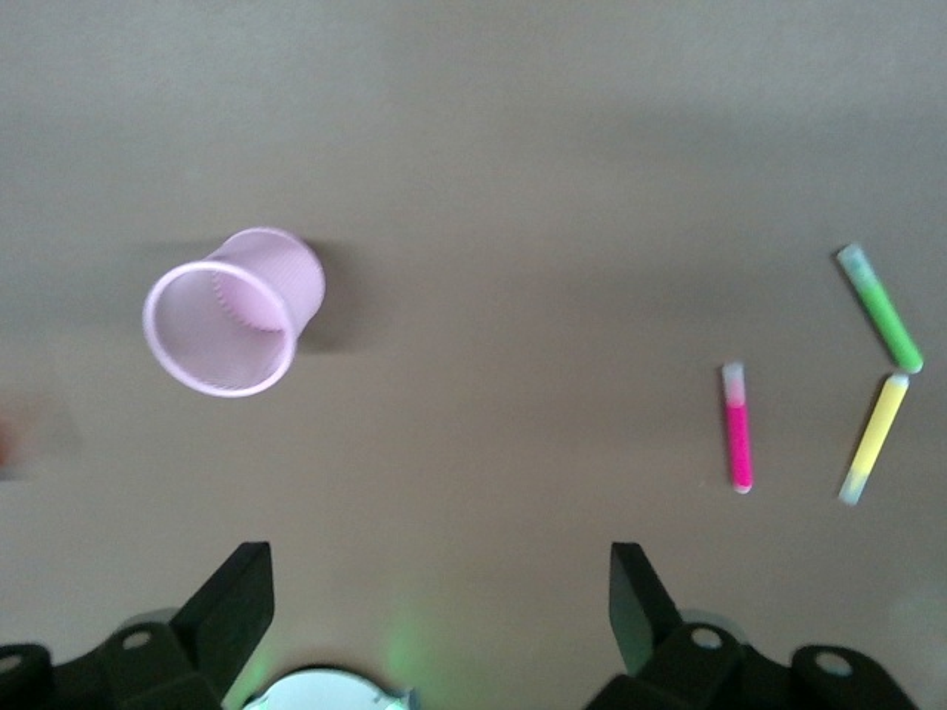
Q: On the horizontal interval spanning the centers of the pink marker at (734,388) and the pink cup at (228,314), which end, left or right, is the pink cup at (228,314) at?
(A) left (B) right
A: (A) left
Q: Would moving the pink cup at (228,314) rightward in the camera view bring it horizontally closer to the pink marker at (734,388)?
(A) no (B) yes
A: (B) yes
